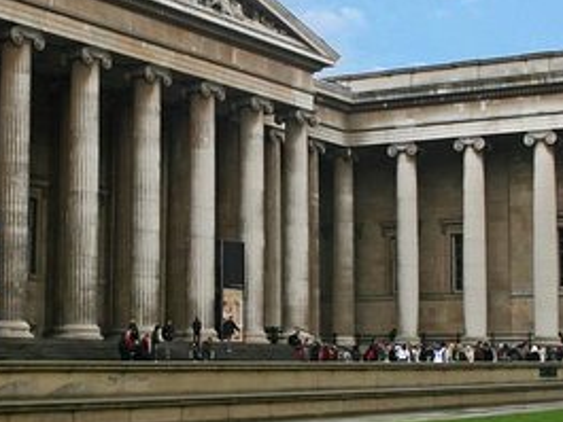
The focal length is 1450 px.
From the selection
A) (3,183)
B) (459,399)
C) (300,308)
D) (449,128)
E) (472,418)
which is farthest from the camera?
(449,128)

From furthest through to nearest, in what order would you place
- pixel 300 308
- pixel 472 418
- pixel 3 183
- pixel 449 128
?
pixel 449 128 > pixel 300 308 > pixel 3 183 > pixel 472 418

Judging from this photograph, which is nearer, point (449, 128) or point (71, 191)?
point (71, 191)

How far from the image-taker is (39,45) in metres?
48.2

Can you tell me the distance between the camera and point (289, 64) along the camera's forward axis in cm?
6147

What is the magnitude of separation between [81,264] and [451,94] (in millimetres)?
27851

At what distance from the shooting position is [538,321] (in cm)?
6885

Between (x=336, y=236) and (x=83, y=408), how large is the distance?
164ft

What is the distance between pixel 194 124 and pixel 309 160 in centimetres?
1205

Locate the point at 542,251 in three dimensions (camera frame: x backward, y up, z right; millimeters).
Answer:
(-68800, -1887, 12243)

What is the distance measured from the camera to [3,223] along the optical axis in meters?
46.0

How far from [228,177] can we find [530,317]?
2033 centimetres

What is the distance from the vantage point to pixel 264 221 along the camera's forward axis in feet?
198

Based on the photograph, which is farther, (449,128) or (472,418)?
(449,128)

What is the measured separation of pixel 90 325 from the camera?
49.9 meters

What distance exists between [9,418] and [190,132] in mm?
35269

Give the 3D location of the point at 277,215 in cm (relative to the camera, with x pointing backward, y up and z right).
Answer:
(-6131, -18, -19)

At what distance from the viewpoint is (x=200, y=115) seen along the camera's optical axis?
2218 inches

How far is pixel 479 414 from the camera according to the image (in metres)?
32.2

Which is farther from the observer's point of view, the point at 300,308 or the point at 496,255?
the point at 496,255

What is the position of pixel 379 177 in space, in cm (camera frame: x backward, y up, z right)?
(-7808, 182, 522)

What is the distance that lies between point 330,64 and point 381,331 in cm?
1859

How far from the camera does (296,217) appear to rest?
2441 inches
